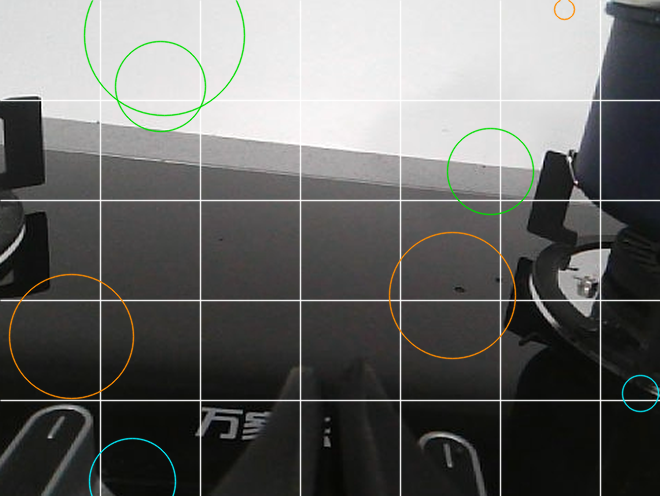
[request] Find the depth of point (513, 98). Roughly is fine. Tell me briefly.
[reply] The camera is 544mm from point (513, 98).
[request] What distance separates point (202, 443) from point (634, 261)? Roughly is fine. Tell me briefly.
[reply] The distance is about 205mm.
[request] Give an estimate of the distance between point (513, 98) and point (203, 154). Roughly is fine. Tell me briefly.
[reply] Just about 252mm.
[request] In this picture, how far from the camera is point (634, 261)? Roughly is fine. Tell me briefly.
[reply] It's 307mm away.
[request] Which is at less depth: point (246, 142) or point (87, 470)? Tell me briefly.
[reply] Looks like point (87, 470).
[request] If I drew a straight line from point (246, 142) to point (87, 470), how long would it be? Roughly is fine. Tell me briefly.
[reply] About 399mm, straight-line.
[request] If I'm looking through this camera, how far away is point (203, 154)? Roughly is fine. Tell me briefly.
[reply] About 502mm.
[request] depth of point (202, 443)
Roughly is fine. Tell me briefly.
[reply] About 225mm from the camera.
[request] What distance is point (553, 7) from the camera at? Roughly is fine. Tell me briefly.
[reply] It's about 515mm away.
